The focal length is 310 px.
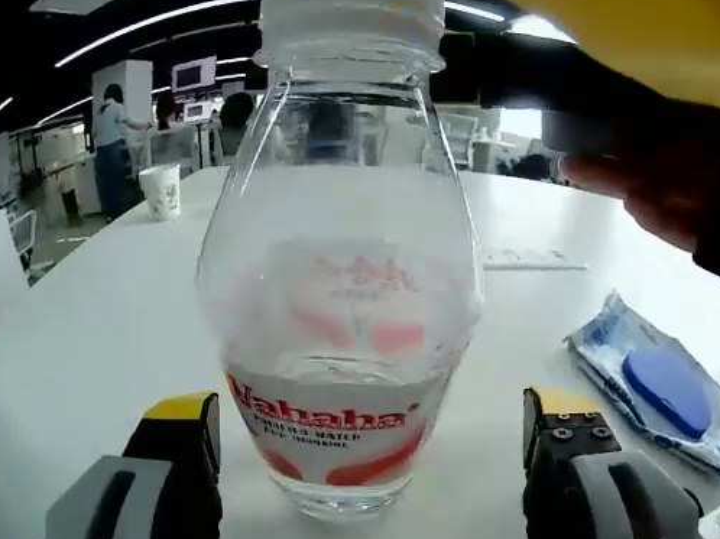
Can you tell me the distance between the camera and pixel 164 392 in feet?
0.502

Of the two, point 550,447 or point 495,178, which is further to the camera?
point 495,178

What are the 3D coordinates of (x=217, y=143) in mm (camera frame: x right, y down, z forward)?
(-1084, -952, 2004)

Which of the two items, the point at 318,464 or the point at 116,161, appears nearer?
the point at 318,464

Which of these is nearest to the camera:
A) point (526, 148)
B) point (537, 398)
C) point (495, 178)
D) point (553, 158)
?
point (537, 398)

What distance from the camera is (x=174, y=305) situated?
0.758 feet

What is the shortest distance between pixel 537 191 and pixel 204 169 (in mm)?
948

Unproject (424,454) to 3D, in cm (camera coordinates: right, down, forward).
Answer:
(3.3, 9.6, 13.5)

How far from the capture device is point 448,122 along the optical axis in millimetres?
2793

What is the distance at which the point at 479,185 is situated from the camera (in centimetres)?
69.1

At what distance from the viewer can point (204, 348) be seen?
0.192m

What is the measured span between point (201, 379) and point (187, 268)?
163 millimetres

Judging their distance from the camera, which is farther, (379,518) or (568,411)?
(379,518)

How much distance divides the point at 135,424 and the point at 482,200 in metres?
0.630

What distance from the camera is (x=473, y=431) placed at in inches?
5.77

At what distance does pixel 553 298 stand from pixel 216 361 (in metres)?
0.308

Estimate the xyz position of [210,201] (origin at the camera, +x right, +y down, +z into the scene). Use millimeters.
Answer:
(-272, -122, 498)

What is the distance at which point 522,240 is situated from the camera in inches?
15.59

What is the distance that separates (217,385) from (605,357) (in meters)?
0.279

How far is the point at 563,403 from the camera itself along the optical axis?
0.080 metres

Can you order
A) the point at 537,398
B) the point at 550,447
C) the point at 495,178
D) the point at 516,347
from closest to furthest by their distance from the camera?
the point at 550,447 < the point at 537,398 < the point at 516,347 < the point at 495,178

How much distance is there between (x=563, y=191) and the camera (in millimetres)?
793

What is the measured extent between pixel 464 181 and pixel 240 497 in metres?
0.767
